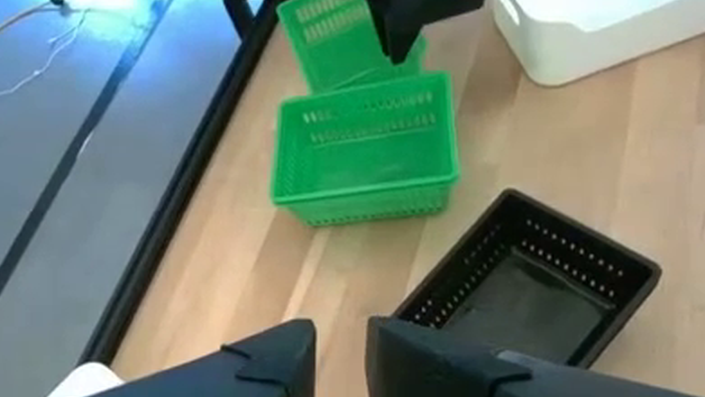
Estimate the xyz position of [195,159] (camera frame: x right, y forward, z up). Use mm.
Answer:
(-164, 599, 40)

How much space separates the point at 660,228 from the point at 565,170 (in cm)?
8.5

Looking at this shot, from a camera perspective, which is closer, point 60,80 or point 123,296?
point 123,296

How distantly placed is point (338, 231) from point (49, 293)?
1394 millimetres

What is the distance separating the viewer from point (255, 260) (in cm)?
52.5

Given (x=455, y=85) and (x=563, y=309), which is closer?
(x=563, y=309)

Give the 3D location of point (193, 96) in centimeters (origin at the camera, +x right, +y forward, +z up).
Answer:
(-53.3, 193.8, 33.9)

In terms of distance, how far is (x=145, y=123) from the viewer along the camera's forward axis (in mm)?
1918

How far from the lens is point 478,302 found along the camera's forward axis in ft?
1.460

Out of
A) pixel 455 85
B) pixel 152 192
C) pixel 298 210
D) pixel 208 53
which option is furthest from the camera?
pixel 208 53

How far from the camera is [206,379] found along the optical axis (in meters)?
0.060

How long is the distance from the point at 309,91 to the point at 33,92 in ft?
6.476

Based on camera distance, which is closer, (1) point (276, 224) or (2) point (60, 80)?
(1) point (276, 224)

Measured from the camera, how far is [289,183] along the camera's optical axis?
52.6 cm

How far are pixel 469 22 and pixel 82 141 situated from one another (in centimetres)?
167.4

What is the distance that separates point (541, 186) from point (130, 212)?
144.7 cm

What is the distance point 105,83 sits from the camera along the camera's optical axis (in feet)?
6.884

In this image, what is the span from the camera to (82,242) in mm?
1673

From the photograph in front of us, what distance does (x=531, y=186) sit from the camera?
1.670ft

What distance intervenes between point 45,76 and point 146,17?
0.462m

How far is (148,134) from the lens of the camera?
1.877 metres

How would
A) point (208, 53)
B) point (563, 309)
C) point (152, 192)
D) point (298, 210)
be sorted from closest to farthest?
point (563, 309), point (298, 210), point (152, 192), point (208, 53)

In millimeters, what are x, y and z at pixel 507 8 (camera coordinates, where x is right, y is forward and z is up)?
(138, 567, 171)
